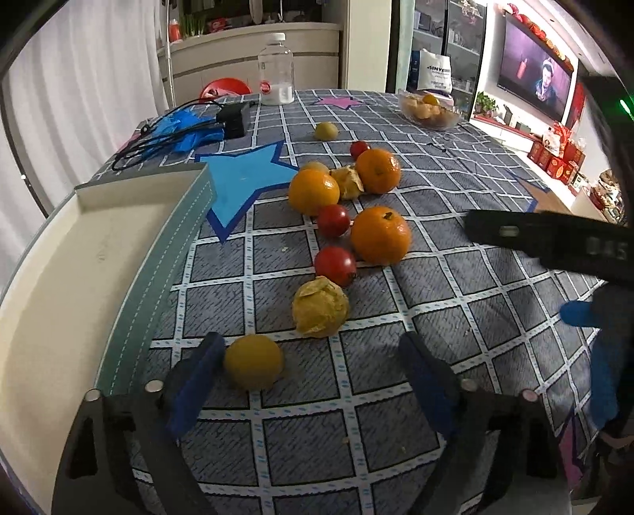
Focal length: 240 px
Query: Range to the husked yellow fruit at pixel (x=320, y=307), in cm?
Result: 10.7 centimeters
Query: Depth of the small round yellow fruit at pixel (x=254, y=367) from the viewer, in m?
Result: 0.094 meters
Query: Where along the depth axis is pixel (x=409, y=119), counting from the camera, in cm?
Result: 34.5 centimeters
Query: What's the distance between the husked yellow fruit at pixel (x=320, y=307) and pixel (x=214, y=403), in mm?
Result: 69 millimeters
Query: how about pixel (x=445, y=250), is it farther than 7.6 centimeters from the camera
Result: Yes
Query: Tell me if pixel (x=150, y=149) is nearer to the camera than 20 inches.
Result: Yes
